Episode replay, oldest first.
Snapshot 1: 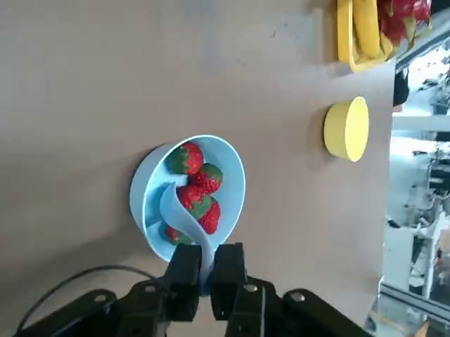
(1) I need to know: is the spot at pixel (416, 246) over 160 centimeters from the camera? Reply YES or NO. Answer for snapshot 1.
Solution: YES
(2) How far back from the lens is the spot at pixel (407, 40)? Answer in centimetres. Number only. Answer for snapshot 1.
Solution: 53.2
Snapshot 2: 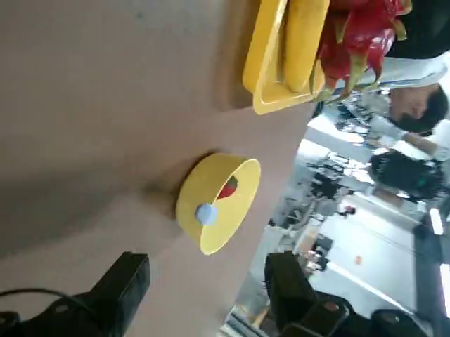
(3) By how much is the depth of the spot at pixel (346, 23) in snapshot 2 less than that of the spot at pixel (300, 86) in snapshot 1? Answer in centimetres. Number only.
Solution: 11.6
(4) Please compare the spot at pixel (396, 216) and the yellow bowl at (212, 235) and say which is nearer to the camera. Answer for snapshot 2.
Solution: yellow bowl at (212, 235)
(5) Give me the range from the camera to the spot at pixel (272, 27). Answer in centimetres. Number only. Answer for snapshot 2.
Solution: 23.8
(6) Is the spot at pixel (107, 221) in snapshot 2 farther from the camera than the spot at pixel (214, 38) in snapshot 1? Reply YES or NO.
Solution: NO
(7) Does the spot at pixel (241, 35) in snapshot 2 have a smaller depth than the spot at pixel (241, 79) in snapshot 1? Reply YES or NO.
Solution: YES
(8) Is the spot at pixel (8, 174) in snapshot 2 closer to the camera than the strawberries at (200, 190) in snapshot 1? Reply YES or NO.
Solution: YES
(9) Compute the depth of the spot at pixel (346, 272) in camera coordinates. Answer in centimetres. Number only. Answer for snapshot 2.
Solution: 564.0
